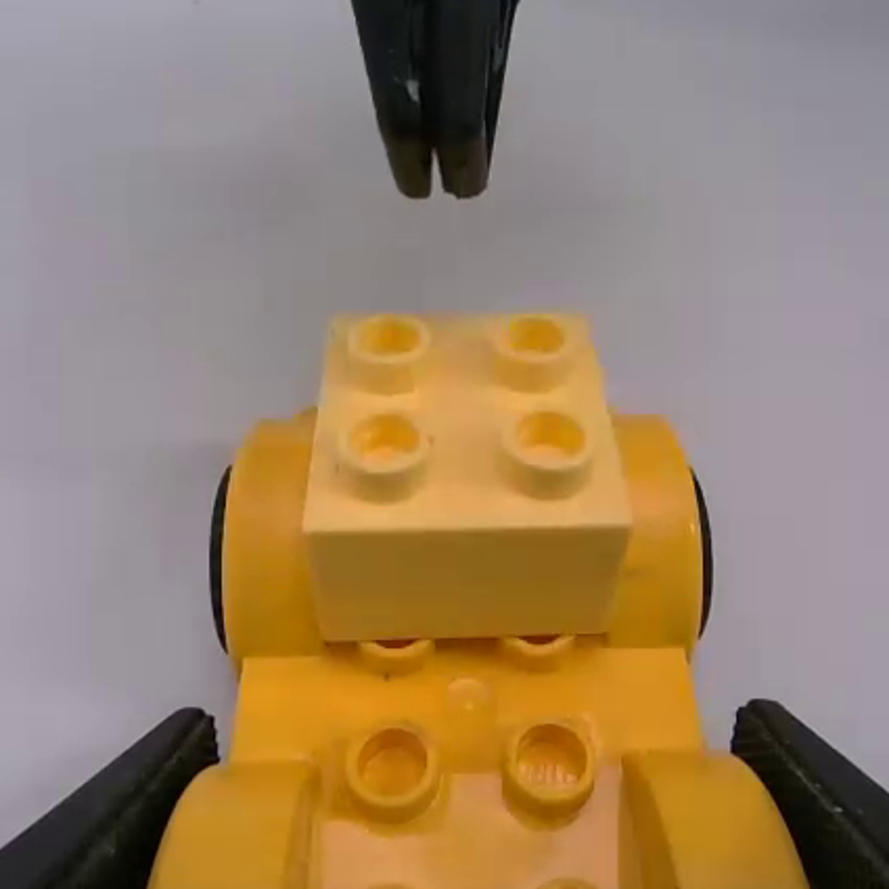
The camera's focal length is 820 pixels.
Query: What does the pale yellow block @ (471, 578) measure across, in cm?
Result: 3.3 cm
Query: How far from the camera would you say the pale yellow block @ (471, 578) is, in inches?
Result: 3.3 in
